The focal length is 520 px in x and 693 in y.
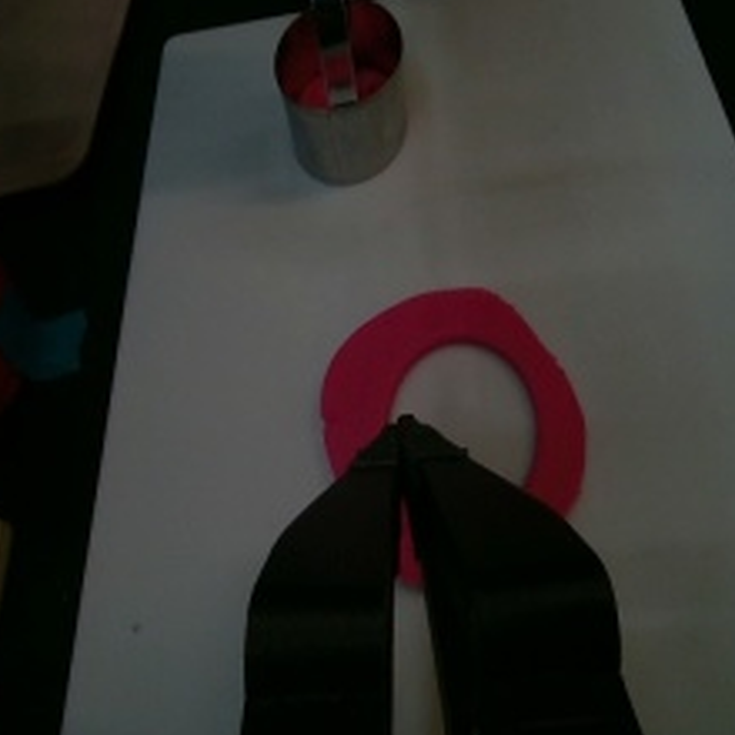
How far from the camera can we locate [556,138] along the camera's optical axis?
0.239 m

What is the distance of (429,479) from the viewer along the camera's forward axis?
10.5 cm

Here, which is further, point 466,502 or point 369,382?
point 369,382

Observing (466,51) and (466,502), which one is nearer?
(466,502)

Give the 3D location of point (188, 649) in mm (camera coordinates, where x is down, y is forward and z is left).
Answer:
(72, 178, 61)

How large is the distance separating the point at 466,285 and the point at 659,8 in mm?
162

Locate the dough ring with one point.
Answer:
(456,312)

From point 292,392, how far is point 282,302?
3.3 centimetres

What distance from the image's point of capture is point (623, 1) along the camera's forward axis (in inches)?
10.46

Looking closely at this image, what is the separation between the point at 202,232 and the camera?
244 millimetres

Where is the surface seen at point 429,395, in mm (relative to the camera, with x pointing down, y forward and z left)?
(8, 203, -24)

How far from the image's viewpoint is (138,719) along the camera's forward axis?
0.172 m

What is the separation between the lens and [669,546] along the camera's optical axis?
0.173 m

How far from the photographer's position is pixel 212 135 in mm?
265

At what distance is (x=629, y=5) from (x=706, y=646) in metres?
0.233

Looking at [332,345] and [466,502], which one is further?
[332,345]

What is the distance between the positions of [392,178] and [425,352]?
72mm

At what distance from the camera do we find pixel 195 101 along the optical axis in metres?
0.277

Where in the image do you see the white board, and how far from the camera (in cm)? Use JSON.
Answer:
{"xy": [218, 335], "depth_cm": 22.2}
